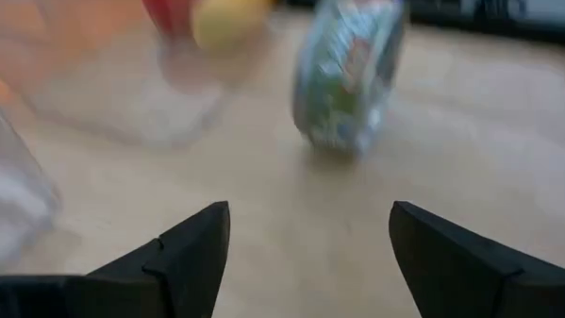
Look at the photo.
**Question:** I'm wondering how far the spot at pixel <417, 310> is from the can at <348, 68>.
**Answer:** Approximately 12.0 centimetres

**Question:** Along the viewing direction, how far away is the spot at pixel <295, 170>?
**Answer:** Approximately 20.0 centimetres

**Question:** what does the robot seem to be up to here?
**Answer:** probably reaching for the shiny can-like object

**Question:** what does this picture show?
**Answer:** a blurry view of a pale tabletop with a shiny silvery-green object that looks like a can between two dark gripper fingers, plus some red and yellow things near the top left.

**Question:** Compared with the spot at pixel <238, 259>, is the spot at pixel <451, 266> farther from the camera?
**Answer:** No

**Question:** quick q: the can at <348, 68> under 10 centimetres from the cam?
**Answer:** No

